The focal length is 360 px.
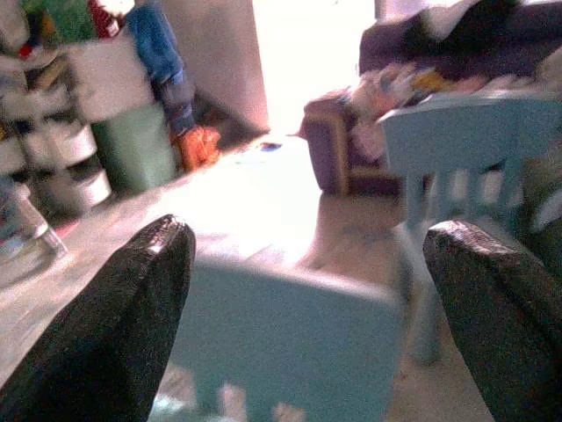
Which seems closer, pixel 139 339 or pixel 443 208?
pixel 139 339

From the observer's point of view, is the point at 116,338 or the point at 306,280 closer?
the point at 116,338

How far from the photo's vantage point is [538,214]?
3.428ft

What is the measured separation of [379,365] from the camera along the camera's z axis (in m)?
0.390

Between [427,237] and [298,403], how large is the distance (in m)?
0.434

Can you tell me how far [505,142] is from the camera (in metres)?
1.044

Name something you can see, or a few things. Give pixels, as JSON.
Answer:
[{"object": "shelves", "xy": [61, 113]}]

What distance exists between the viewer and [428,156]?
3.443ft

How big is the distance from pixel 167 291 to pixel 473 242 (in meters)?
0.072

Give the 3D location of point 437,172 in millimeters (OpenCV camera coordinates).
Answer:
(472, -104, 1072)

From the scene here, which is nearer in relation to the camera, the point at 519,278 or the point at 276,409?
the point at 519,278

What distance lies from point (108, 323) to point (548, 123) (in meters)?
1.253

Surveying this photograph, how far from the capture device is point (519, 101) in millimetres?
1000

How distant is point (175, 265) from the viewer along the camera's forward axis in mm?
86

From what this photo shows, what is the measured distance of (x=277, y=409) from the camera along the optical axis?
19.03 inches

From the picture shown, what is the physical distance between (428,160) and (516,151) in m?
0.272

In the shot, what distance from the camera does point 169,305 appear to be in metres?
0.082

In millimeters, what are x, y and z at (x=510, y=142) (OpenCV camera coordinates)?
(677, -189, 1048)
